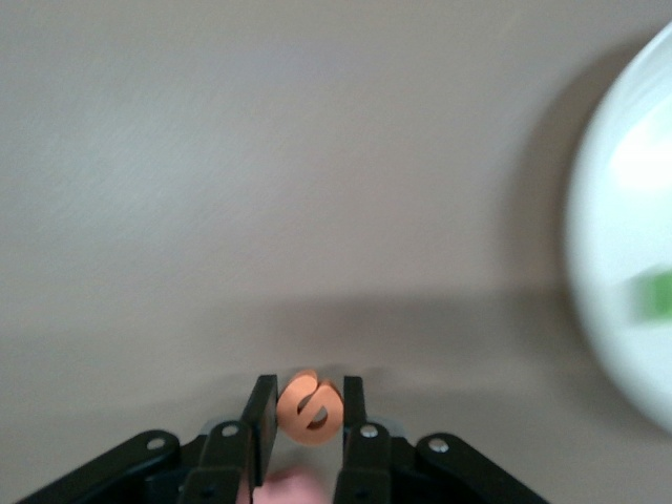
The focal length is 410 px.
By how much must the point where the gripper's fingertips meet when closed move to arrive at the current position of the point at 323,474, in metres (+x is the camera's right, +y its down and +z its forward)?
(0.004, 0.041, 0.020)

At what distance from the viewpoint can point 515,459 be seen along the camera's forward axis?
0.621 feet

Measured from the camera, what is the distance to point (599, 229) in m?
0.177

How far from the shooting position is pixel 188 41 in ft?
0.573

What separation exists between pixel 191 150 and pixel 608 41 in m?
0.196

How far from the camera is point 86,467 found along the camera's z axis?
98mm

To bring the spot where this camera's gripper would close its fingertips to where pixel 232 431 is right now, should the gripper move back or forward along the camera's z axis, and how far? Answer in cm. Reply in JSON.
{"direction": "back", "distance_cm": 4.9}

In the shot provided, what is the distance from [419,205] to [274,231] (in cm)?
6.6

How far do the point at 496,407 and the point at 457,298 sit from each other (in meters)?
0.055

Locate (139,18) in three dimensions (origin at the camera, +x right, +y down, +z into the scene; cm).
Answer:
(-8.6, -10.1, 17.3)

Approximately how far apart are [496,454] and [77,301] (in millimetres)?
201

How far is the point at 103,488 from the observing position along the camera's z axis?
3.59 inches

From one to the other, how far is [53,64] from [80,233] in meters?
0.073

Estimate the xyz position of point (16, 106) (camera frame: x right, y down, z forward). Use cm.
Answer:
(-13.7, -6.2, 17.1)

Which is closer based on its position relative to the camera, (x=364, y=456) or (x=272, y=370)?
(x=364, y=456)

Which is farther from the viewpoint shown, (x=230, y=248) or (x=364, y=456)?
(x=230, y=248)

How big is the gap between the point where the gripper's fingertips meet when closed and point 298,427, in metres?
0.011

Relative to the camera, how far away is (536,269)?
18.7 centimetres

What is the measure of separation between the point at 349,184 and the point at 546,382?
0.427 ft

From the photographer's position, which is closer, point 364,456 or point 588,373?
point 364,456

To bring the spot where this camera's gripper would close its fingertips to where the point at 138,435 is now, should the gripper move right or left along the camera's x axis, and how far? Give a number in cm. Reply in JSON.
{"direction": "left", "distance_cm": 4.3}

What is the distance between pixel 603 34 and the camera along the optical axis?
0.186 m

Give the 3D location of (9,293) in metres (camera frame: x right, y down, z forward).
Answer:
(-0.141, 0.017, 0.173)

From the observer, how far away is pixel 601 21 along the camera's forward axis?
0.609 feet

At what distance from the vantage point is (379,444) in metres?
0.111
